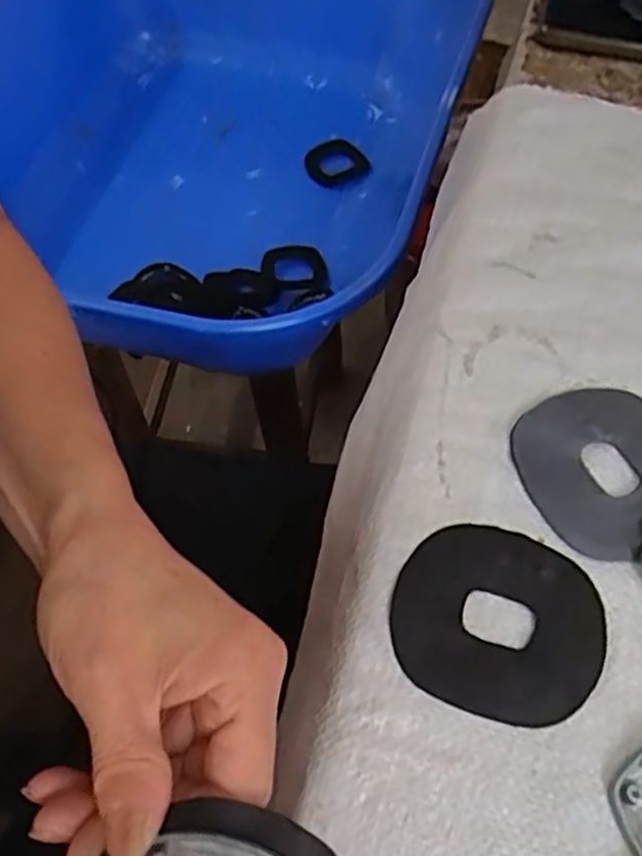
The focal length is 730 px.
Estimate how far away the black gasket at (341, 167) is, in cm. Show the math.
Endpoints: (307, 175), (363, 153)
Real size ≈ 6.3 cm
Size in the image = √((363 − 307)² + (175 − 153)²) = 60 px
Depth = focal length × real size / size in the image = 730 × 6.3 / 60 = 76.7 cm
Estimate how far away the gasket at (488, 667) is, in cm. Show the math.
Endpoints: (389, 626), (606, 626)
Real size ≈ 8.7 cm
Size in the image = 606 − 389 = 217 px
Depth = focal length × real size / size in the image = 730 × 8.7 / 217 = 29.3 cm
